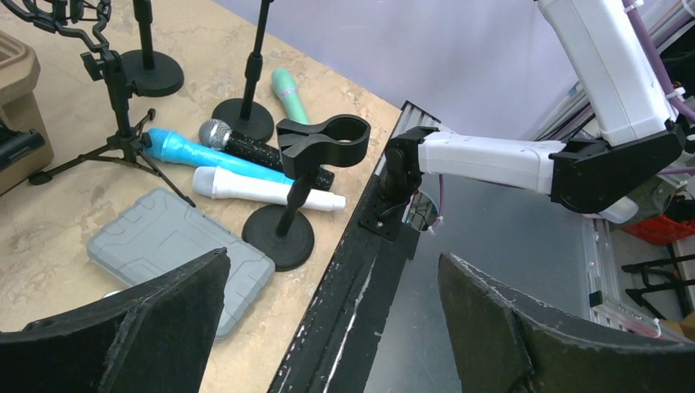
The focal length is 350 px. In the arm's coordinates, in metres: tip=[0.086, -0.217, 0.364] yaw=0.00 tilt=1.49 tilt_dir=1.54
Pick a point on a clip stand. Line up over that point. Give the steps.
Clip stand: pixel (279, 231)
Where the gripper would land: (244, 387)
Error right in the picture ≈ 0.013 m
Error up in the picture ≈ 0.205 m
Picture right, in the arm's axes = (cos(yaw), sin(yaw)) = (cos(0.00), sin(0.00)) = (1.000, 0.000)
Picture up, in the arm's axes = (-sin(yaw), cos(yaw)) = (0.000, 1.000)
Move = error right × picture right + error up × picture up = 0.013 × (1.000, 0.000) + 0.205 × (0.000, 1.000) = (0.013, 0.205) m
Goal = tip + move = (0.086, -0.217) + (0.013, 0.205) = (0.099, -0.012) m
Length of the move = √(0.013² + 0.205²) = 0.205 m
Lined up already (within 0.02 m)? 0.205 ≥ 0.02, so no
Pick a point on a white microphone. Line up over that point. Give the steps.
White microphone: pixel (218, 183)
Where the gripper would land: (244, 387)
Error right in the picture ≈ -0.085 m
Error up in the picture ≈ 0.257 m
Picture right, in the arm's axes = (cos(yaw), sin(yaw)) = (cos(0.00), sin(0.00)) = (1.000, 0.000)
Picture up, in the arm's axes = (-sin(yaw), cos(yaw)) = (0.000, 1.000)
Move = error right × picture right + error up × picture up = -0.085 × (1.000, 0.000) + 0.257 × (0.000, 1.000) = (-0.085, 0.257) m
Goal = tip + move = (0.086, -0.217) + (-0.085, 0.257) = (0.001, 0.040) m
Length of the move = √((-0.085)² + 0.257²) = 0.271 m
Lined up already (within 0.02 m)? 0.271 ≥ 0.02, so no
